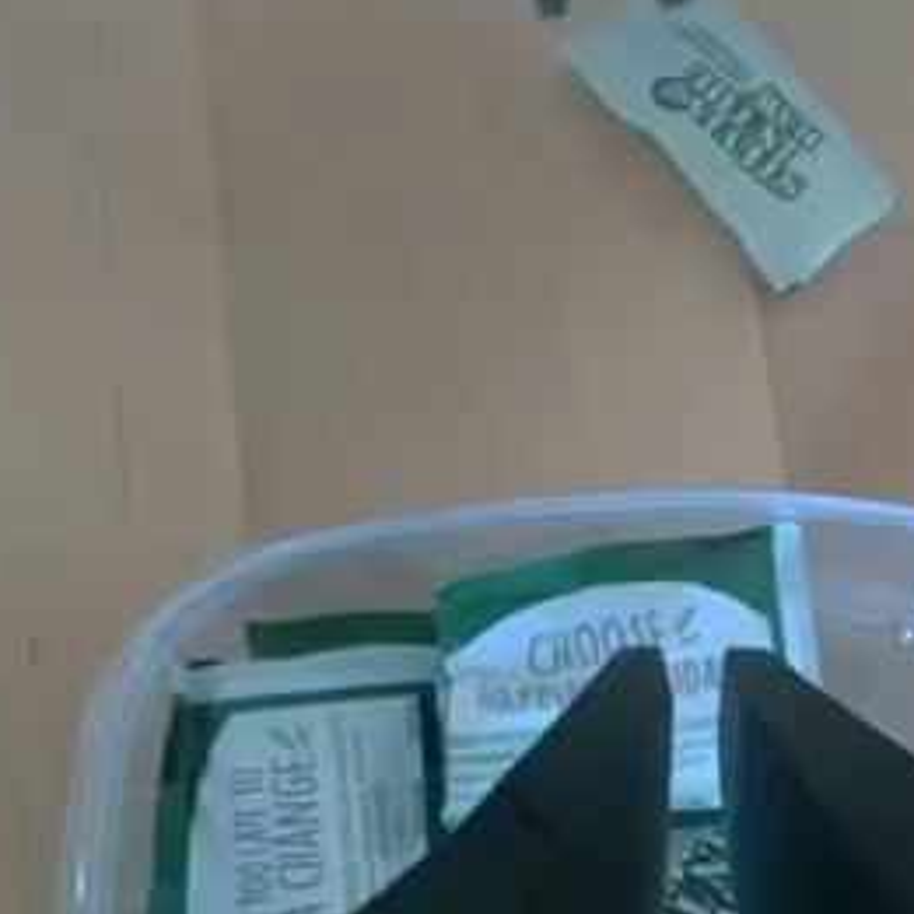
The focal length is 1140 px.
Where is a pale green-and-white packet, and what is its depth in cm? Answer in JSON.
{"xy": [684, 68], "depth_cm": 21.2}
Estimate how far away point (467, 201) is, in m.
0.201
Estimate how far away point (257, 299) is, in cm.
19.1
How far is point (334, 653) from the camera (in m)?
0.153
